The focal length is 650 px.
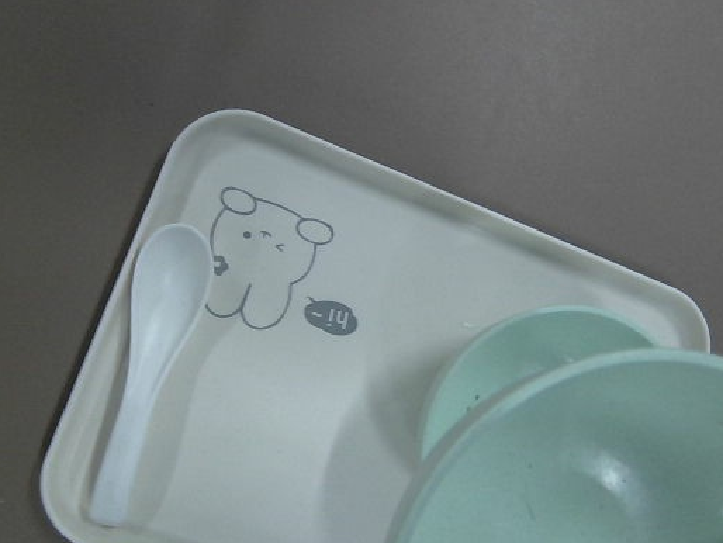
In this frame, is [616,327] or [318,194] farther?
[318,194]

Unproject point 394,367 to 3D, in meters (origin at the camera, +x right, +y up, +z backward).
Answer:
(0.017, -0.050, -0.338)

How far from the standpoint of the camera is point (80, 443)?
11.90 inches

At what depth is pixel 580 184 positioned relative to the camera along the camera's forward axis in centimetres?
36.2

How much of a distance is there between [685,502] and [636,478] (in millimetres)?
16

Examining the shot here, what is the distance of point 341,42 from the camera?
33.6 cm

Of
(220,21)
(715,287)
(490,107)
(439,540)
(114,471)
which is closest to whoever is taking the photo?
(439,540)

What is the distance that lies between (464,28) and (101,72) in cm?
18.5

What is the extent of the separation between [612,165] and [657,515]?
217mm

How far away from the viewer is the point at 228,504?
319mm

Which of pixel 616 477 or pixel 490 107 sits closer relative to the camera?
pixel 616 477

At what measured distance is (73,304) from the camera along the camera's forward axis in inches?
12.05

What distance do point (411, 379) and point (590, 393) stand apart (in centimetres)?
15.6

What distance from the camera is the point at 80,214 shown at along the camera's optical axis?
12.11 inches

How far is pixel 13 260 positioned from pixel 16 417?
0.242ft

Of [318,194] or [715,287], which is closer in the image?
[318,194]

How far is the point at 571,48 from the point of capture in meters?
0.362

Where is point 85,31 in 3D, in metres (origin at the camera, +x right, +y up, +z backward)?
(-0.132, 0.114, -0.309)

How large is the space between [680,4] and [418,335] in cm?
23.8

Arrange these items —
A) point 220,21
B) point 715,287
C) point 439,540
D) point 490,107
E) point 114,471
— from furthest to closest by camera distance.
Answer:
point 715,287 > point 490,107 > point 220,21 > point 114,471 > point 439,540

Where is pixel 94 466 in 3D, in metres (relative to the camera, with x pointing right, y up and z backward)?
(-0.126, -0.092, -0.301)

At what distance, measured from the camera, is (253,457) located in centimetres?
32.2

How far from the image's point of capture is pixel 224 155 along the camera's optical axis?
1.054 ft
